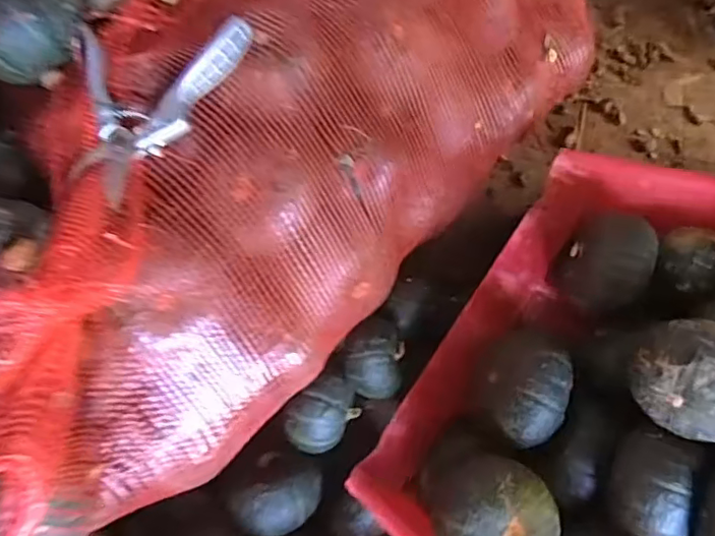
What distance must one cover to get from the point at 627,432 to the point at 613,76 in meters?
0.464

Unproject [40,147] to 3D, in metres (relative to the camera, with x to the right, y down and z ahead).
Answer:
(-0.269, -0.102, 0.497)

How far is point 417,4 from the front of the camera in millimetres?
559

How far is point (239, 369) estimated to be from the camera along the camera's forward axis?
49.2 centimetres

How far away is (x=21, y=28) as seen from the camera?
1.589ft

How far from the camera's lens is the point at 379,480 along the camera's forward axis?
22.00 inches

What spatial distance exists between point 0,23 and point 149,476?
0.392 metres

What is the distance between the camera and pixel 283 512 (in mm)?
559

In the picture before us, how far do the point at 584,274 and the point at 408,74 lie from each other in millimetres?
248

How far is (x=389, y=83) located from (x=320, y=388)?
292mm

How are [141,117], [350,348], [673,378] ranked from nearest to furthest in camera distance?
[673,378] → [141,117] → [350,348]

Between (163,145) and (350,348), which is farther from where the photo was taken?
(350,348)

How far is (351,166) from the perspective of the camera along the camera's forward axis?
1.664 ft

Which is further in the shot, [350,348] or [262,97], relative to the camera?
[350,348]

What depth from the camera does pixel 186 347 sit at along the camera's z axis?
475 mm

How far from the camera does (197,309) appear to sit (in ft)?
1.551

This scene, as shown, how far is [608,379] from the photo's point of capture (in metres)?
0.539

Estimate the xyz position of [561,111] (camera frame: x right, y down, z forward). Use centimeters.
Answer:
(25.9, -19.9, 74.1)

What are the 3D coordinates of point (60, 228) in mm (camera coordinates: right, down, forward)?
(-228, -30, 451)

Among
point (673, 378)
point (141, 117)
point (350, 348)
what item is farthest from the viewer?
point (350, 348)

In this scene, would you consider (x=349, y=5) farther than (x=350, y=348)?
No

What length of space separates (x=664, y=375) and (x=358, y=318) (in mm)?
258

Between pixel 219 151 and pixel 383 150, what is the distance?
144mm
